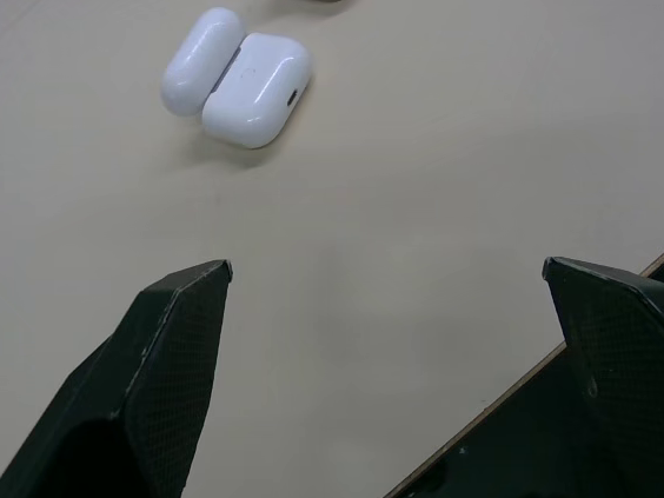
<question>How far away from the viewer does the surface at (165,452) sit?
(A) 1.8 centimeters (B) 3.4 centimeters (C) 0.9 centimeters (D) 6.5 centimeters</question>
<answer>(D) 6.5 centimeters</answer>
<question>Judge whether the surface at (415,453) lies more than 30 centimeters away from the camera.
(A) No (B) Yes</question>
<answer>(A) No</answer>
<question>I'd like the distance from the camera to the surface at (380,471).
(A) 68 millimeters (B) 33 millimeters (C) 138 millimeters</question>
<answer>(C) 138 millimeters</answer>
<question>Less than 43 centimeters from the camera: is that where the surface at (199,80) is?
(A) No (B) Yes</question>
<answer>(B) Yes</answer>
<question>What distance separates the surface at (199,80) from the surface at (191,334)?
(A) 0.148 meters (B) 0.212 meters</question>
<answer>(A) 0.148 meters</answer>
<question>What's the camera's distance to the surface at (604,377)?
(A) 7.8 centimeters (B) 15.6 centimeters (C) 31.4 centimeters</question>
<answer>(A) 7.8 centimeters</answer>
